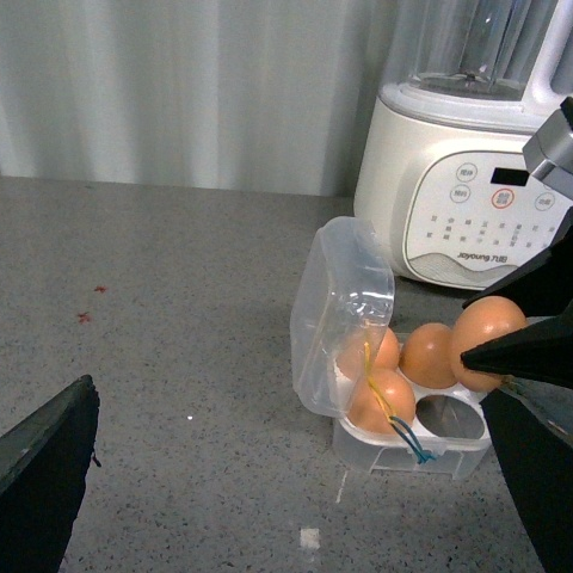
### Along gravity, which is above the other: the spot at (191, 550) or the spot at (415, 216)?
spot at (415, 216)

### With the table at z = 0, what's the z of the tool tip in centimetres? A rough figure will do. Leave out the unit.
17

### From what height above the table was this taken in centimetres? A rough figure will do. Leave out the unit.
24

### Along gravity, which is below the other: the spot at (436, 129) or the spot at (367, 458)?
spot at (367, 458)

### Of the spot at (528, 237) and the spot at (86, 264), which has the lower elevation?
spot at (86, 264)

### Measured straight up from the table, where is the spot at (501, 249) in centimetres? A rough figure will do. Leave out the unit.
6

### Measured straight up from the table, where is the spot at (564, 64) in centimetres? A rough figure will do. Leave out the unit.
21

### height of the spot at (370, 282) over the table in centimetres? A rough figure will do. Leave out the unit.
14

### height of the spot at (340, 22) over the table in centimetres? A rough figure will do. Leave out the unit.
23

